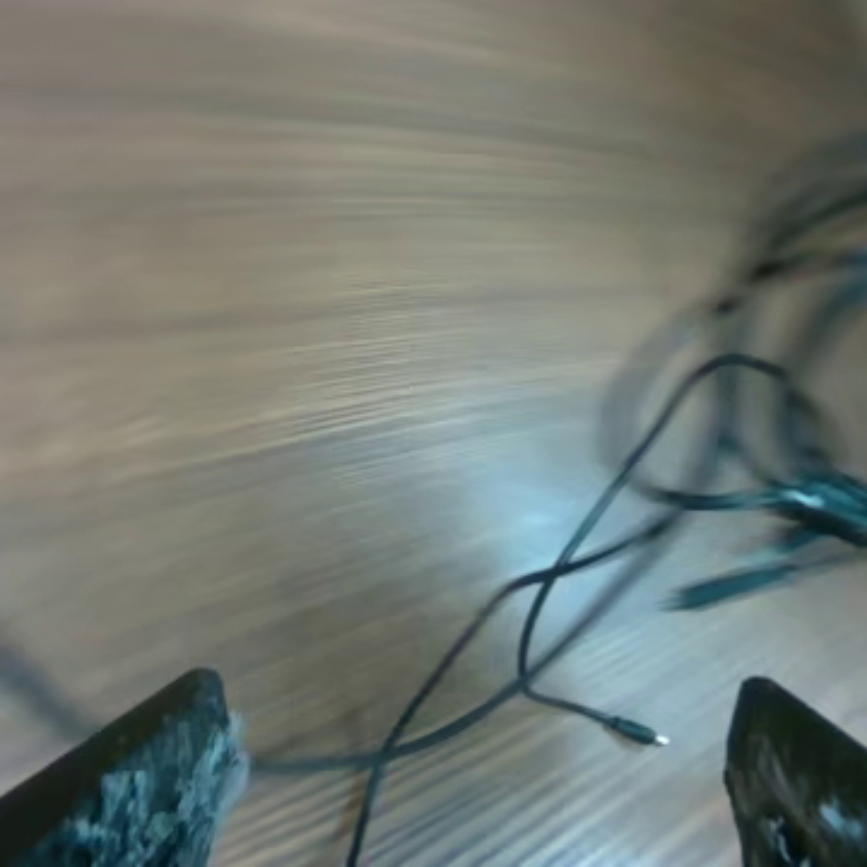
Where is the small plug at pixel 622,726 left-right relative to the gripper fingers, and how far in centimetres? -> For the small plug at pixel 622,726: 6.4 cm right.
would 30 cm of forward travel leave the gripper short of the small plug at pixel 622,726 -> No.
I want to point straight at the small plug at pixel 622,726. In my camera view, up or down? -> The answer is down.
